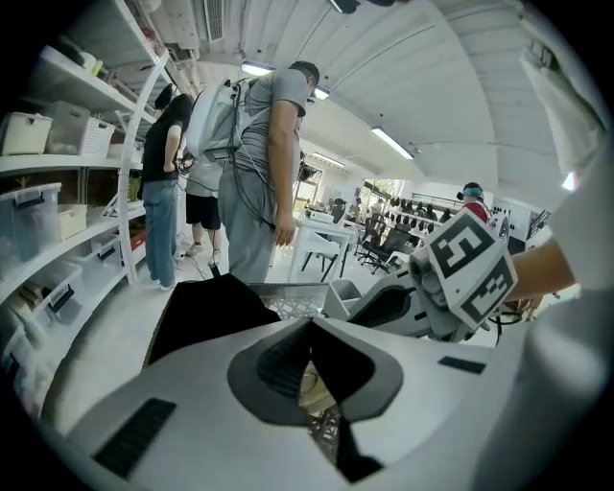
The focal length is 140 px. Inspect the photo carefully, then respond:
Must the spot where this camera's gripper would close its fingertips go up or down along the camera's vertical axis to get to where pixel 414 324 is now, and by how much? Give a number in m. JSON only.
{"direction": "down", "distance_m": 0.024}

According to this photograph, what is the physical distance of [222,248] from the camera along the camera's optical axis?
196.4cm

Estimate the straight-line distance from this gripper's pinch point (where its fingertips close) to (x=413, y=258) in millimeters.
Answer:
120

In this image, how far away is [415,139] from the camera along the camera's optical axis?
2017 mm

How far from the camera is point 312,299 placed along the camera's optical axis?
1.477ft

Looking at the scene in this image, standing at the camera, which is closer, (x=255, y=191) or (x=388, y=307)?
(x=388, y=307)

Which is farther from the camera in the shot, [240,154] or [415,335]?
[240,154]

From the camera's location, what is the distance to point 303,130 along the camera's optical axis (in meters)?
3.248

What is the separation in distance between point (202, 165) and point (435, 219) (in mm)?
4204

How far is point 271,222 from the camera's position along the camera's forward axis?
0.619 metres

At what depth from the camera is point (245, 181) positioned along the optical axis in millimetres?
544

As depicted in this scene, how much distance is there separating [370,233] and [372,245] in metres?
0.292

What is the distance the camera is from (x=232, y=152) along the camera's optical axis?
52.8 centimetres

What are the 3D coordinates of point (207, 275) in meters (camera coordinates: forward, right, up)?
(1.317, -1.021, -0.307)

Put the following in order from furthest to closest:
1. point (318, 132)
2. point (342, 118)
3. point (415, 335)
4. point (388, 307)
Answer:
point (318, 132)
point (342, 118)
point (388, 307)
point (415, 335)

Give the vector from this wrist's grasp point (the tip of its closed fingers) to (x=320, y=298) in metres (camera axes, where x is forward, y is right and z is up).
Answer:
(0.355, 0.041, -0.123)

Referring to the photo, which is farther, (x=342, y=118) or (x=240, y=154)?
(x=342, y=118)

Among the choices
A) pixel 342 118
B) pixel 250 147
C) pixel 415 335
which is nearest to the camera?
pixel 415 335

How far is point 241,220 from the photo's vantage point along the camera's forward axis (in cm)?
58.2

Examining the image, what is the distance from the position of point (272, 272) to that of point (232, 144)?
150.7 cm

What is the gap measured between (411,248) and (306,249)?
2813 mm

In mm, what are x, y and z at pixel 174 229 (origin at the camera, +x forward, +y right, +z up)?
(872, -1006, 127)

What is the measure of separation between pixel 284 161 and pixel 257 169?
0.385ft

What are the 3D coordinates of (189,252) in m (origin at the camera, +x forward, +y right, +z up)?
(1.531, -1.469, -0.082)

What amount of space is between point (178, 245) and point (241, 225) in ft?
5.975

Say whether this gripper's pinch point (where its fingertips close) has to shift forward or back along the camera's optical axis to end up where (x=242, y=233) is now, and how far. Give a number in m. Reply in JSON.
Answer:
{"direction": "forward", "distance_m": 0.488}

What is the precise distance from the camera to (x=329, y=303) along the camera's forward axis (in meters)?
0.374
